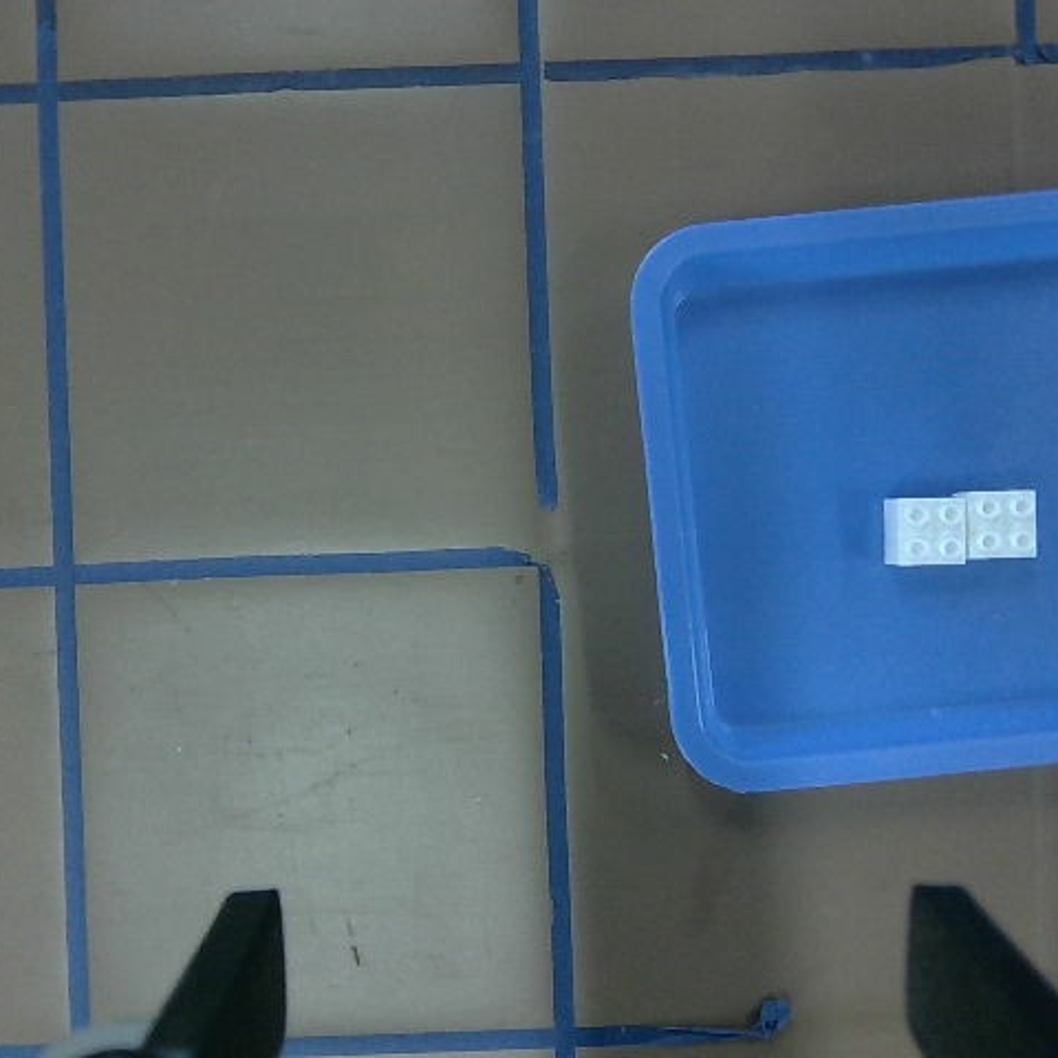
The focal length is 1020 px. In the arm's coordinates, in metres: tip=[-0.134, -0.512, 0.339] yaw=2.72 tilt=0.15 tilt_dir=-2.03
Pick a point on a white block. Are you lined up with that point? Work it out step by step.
White block: at (924, 530)
Spot straight below the gripper: (549, 677)
Gap right in the picture ≈ 0.179 m
Gap up in the picture ≈ 0.069 m
Picture right, in the arm's axes = (cos(yaw), sin(yaw)) = (cos(2.72), sin(2.72)) = (-0.912, 0.409)
Picture up, in the arm's axes = (-sin(yaw), cos(yaw)) = (-0.409, -0.912)
Move = gap right * picture right + gap up * picture up = 0.179 * (-0.912, 0.409) + 0.069 * (-0.409, -0.912) = (-0.191, 0.010) m
Goal = tip + move = (-0.134, -0.512) + (-0.191, 0.010) = (-0.325, -0.502) m
Distance to move = sqrt((-0.191)^2 + 0.010^2) = 0.191 m
Lined up (within 0.02 m)? 0.191 >= 0.02, so no
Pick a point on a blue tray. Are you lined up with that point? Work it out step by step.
Blue tray: at (840, 362)
Spot straight below the gripper: (549, 677)
Gap right in the picture ≈ 0.147 m
Gap up in the picture ≈ 0.154 m
Picture right, in the arm's axes = (cos(yaw), sin(yaw)) = (cos(2.72), sin(2.72)) = (-0.912, 0.409)
Picture up, in the arm's axes = (-sin(yaw), cos(yaw)) = (-0.409, -0.912)
Move = gap right * picture right + gap up * picture up = 0.147 * (-0.912, 0.409) + 0.154 * (-0.409, -0.912) = (-0.197, -0.080) m
Goal = tip + move = (-0.134, -0.512) + (-0.197, -0.080) = (-0.331, -0.592) m
Distance to move = sqrt((-0.197)^2 + (-0.080)^2) = 0.213 m
Lined up (within 0.02 m)? 0.213 >= 0.02, so no
